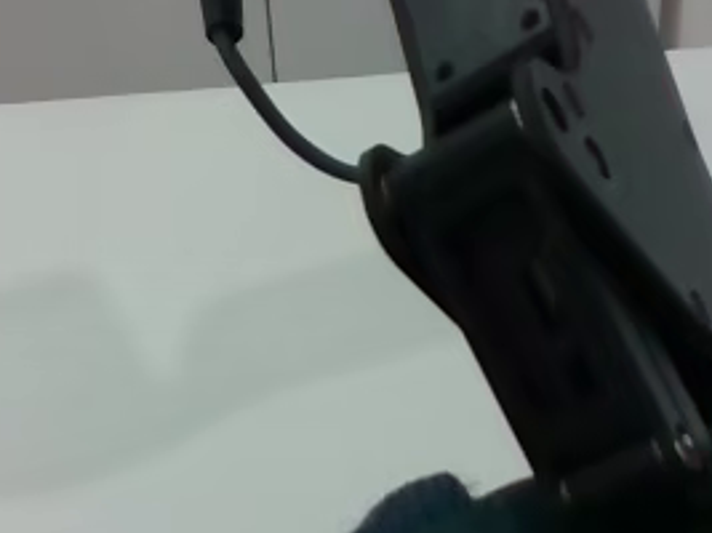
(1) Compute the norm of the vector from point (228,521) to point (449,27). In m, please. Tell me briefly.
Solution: Straight-line distance, point (228,521) to point (449,27): 0.291 m.
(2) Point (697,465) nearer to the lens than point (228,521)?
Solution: Yes.
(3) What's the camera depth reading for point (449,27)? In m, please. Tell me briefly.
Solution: The camera's distance to point (449,27) comes out to 0.264 m.
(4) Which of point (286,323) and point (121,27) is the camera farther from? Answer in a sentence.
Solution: Of point (286,323) and point (121,27), the one farther from the camera is point (121,27).
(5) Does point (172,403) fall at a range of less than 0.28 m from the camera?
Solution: No.
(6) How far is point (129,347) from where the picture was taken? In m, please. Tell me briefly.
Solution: The z-distance from the camera to point (129,347) is 0.595 m.
